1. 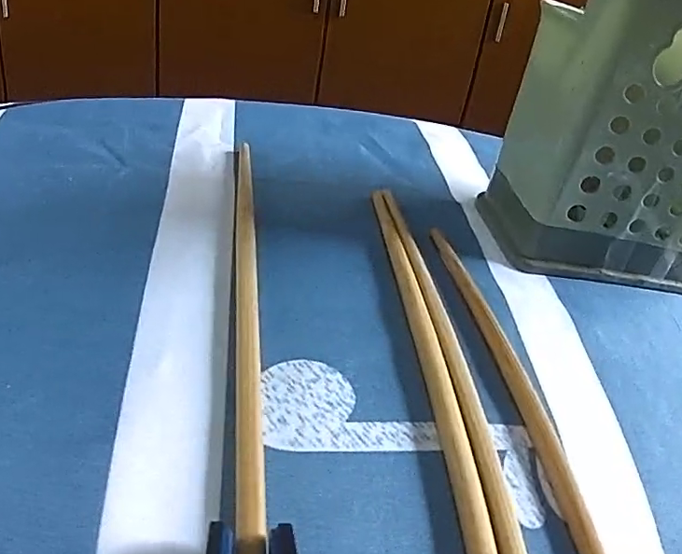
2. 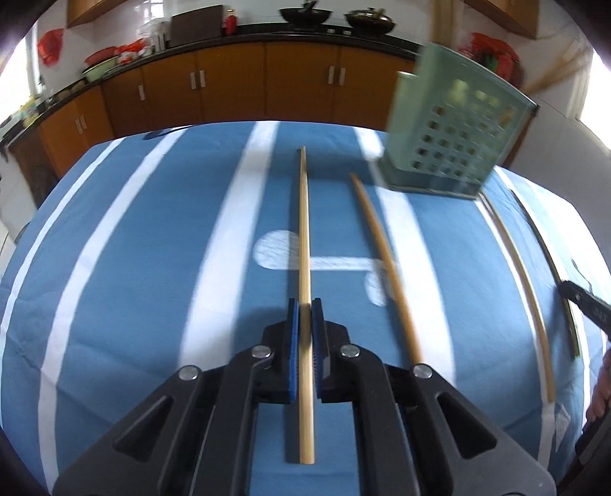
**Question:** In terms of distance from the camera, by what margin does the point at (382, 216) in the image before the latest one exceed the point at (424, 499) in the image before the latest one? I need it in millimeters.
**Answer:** 96mm behind.

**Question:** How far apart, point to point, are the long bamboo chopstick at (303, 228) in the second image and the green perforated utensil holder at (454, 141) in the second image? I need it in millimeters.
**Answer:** ~154mm

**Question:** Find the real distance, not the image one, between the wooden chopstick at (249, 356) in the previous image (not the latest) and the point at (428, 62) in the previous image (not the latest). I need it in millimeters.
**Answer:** About 1302mm, straight-line.

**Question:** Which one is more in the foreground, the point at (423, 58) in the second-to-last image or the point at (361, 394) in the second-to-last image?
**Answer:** The point at (361, 394) in the second-to-last image is in front.

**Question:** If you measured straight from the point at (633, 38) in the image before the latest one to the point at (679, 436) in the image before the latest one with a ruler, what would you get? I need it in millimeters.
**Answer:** Just about 139mm.

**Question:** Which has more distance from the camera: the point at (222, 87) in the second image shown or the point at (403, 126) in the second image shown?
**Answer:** It would be the point at (222, 87) in the second image shown.

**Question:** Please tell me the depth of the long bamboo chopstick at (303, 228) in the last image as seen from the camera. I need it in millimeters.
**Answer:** Roughly 160mm from the viewpoint.

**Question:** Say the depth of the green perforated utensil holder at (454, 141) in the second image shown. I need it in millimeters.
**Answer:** Roughly 159mm from the viewpoint.

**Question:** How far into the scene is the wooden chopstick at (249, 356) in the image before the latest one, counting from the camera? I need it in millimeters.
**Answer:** I'd estimate 158mm.

